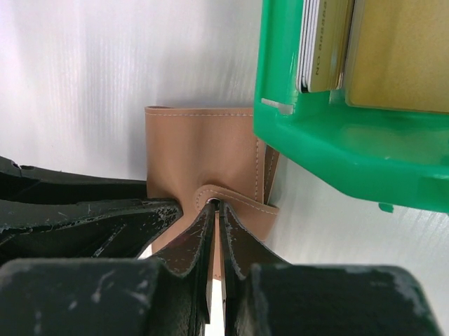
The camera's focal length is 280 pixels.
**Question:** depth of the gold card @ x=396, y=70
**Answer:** 0.102 m.

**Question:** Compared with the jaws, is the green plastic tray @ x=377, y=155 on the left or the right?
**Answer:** Right.

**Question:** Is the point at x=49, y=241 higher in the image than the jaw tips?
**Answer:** No.

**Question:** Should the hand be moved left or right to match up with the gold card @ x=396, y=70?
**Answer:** Right.

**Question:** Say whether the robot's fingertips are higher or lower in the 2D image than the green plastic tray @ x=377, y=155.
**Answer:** Lower.

